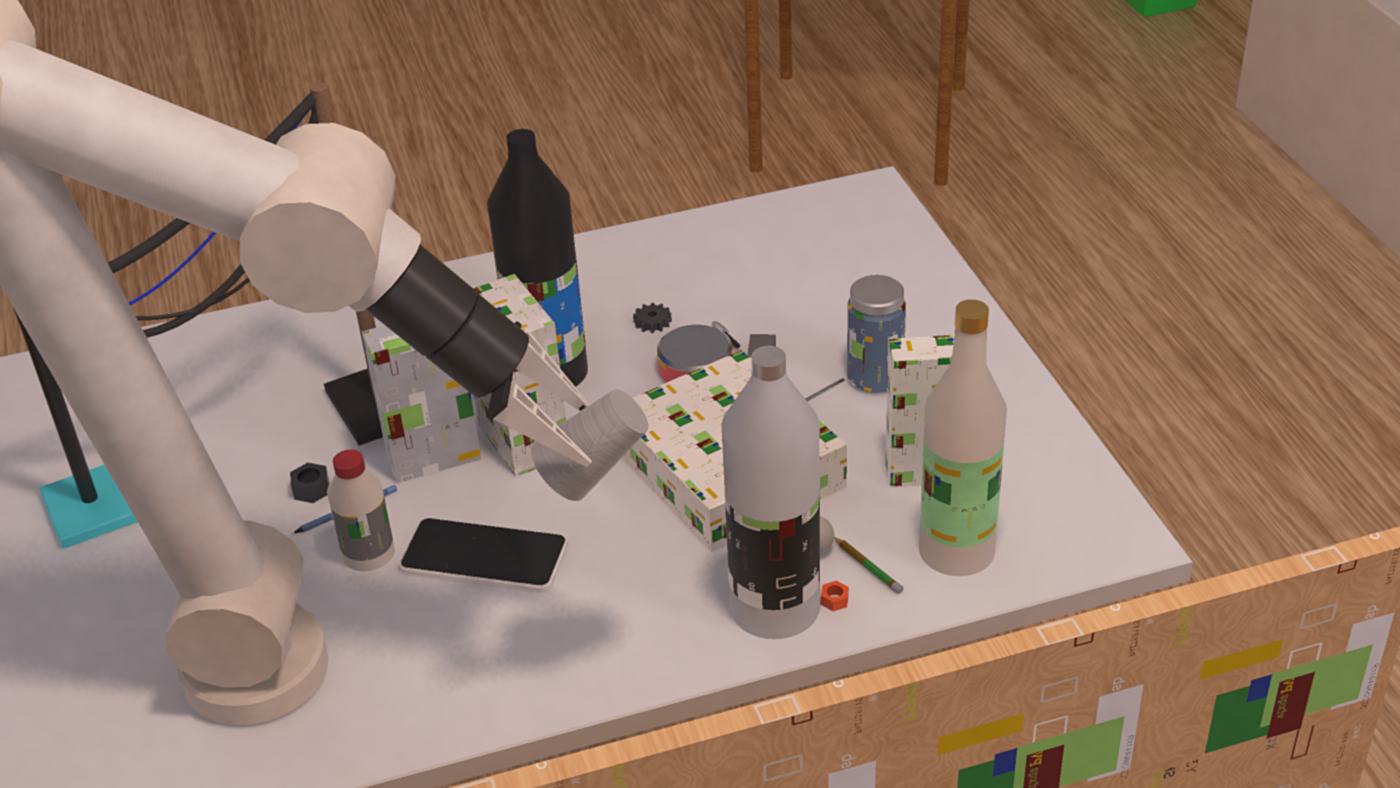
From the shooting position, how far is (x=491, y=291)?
1.894 m

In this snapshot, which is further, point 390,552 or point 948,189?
point 948,189

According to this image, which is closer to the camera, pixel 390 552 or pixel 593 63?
pixel 390 552

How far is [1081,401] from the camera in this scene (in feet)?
10.312

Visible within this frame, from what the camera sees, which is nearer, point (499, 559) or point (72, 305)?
point (72, 305)

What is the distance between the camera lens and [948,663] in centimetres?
134.1

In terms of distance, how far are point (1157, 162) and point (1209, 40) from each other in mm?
536

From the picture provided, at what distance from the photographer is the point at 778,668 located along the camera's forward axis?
1.716 meters

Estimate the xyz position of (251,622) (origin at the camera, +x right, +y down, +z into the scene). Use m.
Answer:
(-0.398, 0.203, 1.616)

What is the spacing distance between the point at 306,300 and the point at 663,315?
0.758 metres

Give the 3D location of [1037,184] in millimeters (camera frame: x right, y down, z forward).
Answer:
(679, -422, 3668)

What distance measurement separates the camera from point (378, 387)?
1857mm

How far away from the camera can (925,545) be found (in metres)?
1.801

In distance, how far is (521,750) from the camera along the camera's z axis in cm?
166.6

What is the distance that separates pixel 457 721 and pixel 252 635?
0.204 m

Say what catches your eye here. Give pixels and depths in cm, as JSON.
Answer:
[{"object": "can", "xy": [690, 350], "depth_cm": 203.9}, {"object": "gear", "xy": [652, 317], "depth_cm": 212.9}]

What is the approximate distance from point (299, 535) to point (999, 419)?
0.730 meters

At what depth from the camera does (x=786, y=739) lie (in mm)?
1324
